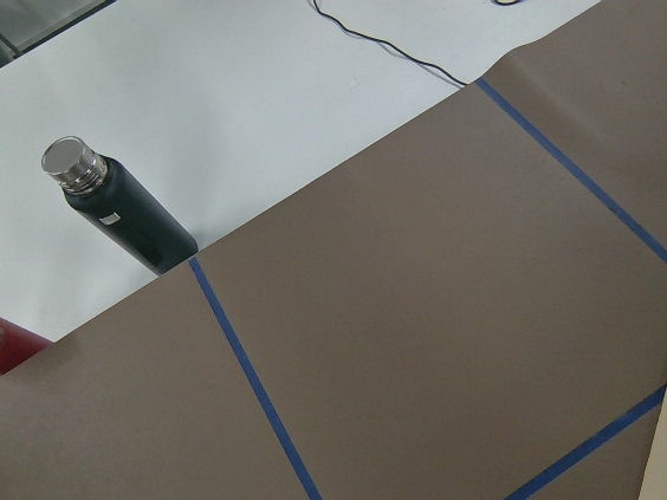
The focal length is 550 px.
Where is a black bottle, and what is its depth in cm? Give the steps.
Pixel: (98, 186)
Opposite edges: (96, 225), (138, 183)
Size in pixels = √((138 − 96)² + (225 − 183)²) = 59 px
Real size ≈ 6.7 cm
Depth = focal length × real size ÷ size in pixels = 550 × 6.7 ÷ 59 = 62.5 cm
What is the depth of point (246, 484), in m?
0.515
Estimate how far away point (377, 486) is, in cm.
49.4
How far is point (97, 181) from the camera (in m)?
0.581
